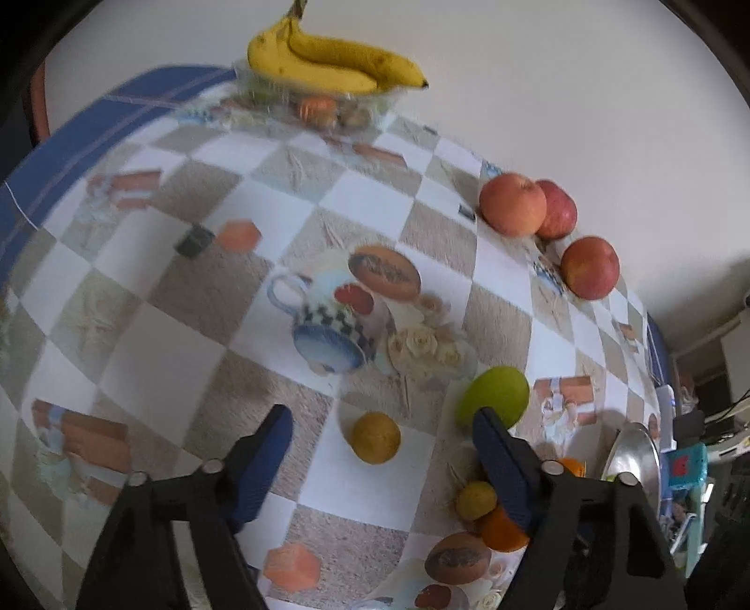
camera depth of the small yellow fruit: 13 cm
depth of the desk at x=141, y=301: 13 cm
